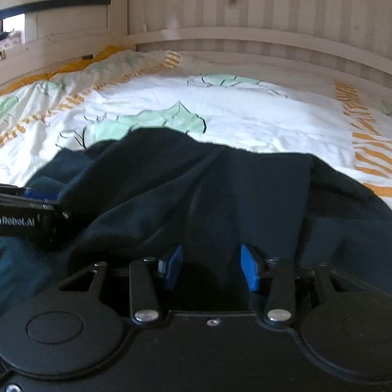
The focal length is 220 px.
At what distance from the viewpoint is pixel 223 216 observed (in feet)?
0.517

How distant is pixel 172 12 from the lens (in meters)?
0.948

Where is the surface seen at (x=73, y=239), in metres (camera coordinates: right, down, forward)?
(-0.107, 0.037, 0.171)

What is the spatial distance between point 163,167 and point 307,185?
139mm

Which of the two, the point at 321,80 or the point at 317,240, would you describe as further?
the point at 321,80

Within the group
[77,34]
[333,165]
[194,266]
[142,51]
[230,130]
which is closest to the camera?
[194,266]

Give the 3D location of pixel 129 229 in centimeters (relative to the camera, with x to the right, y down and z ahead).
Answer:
(-4.6, 2.3, 14.8)

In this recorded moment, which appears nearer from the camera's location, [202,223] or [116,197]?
[202,223]

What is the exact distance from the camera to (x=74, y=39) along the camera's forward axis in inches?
33.85

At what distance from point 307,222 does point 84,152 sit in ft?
1.008

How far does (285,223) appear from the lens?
14.6cm

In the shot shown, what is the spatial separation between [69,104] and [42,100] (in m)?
0.131

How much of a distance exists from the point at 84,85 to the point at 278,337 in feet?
3.044

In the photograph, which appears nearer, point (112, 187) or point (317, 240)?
point (317, 240)

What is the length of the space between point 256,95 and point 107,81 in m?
0.611

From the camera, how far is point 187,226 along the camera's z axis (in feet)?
0.508

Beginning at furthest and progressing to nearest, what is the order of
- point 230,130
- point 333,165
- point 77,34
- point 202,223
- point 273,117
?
point 77,34 > point 273,117 > point 230,130 > point 333,165 > point 202,223

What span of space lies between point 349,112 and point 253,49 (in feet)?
2.133

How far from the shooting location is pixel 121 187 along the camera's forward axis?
19.8cm

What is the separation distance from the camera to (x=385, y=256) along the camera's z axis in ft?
0.434

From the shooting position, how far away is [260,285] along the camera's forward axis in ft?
0.279

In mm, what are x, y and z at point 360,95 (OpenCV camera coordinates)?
(630, -397, 629)

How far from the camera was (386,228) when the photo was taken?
0.509 ft
